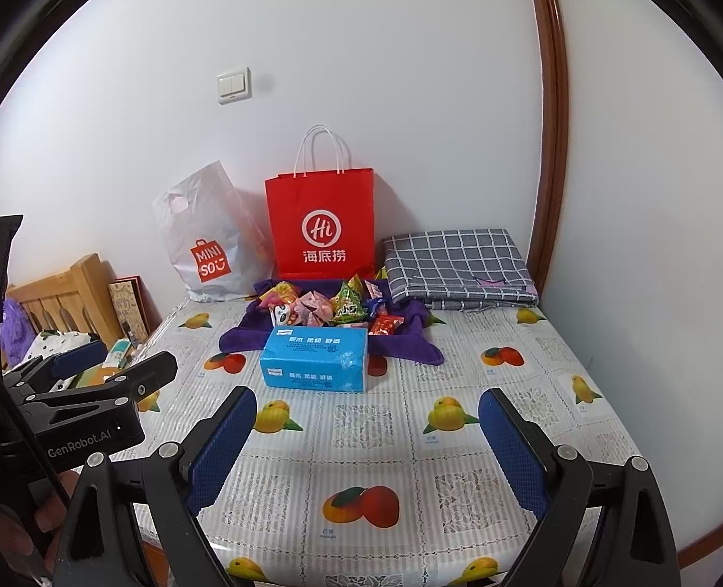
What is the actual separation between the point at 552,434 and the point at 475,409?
0.122 meters

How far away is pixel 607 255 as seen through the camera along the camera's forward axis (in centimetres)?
46.4

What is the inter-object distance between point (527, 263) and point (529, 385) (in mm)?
488

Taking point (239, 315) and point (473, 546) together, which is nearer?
point (473, 546)

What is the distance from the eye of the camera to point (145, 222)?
69.5 cm

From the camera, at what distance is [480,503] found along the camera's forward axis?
0.792ft

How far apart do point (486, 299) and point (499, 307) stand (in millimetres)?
47

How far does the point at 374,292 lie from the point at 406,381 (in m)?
0.223

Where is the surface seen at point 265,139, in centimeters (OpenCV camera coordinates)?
(-23.1, -37.2, 60.5)

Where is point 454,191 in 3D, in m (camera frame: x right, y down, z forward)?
(0.232, -0.259, 0.676)

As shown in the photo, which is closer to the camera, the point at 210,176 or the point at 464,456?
the point at 464,456

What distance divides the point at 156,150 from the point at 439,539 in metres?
0.996

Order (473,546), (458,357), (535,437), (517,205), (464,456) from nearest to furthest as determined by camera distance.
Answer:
(535,437) → (473,546) → (464,456) → (458,357) → (517,205)

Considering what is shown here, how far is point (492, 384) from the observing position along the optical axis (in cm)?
40.6

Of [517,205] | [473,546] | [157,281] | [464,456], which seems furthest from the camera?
[157,281]

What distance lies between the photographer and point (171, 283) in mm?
802

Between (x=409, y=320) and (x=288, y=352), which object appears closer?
(x=288, y=352)

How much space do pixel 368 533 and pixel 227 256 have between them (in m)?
0.586

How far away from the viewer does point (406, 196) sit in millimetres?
686

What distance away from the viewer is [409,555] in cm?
19.9

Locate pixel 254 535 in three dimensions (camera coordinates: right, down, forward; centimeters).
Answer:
(-11.7, 25.4, 21.5)

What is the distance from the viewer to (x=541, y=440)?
0.071 m

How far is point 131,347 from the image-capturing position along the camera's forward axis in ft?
2.456
